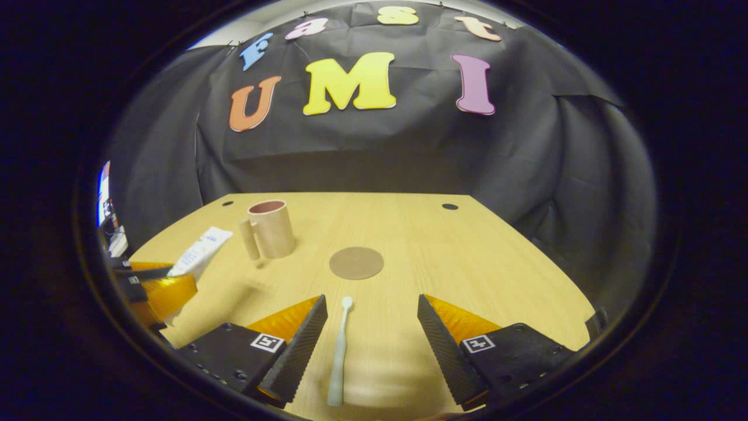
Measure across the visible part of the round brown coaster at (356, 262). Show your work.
Real size ≈ 8.9 cm
Edge pixels: (329, 263), (383, 263)
Size in pixels = 383 − 329 = 54 px
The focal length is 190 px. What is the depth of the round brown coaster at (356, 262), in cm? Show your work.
Distance from the camera = focal length × real size ÷ size in pixels = 190 × 8.9 ÷ 54 = 31.3 cm
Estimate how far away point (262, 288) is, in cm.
22.3
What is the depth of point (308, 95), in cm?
55.4
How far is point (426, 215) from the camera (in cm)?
48.7
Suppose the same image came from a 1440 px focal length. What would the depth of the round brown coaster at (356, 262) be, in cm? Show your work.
Distance from the camera = focal length × real size ÷ size in pixels = 1440 × 8.9 ÷ 54 = 237.3 cm
